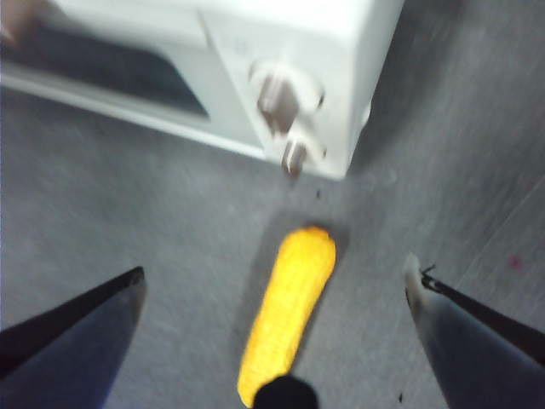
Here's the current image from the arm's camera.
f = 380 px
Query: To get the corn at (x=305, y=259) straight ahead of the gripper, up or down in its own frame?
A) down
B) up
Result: A
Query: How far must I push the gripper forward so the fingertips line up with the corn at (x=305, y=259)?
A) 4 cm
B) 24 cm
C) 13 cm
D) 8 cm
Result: C
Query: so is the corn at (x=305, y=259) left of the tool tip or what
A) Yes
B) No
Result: B
